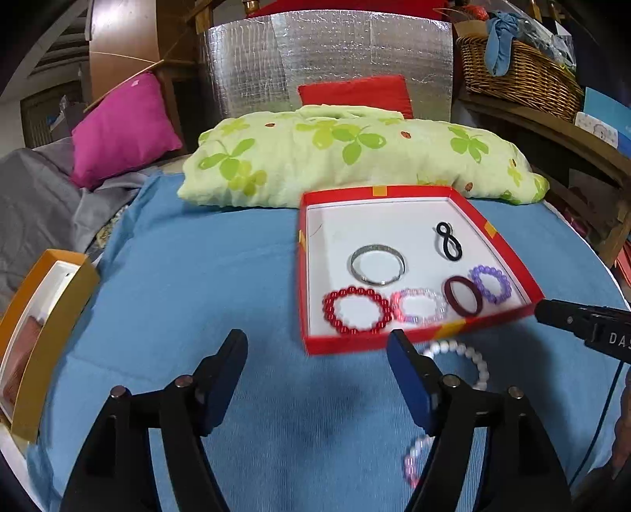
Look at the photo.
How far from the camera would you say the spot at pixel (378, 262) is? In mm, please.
275 millimetres

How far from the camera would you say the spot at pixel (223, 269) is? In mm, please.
300 millimetres

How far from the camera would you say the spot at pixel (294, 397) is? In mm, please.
175 millimetres

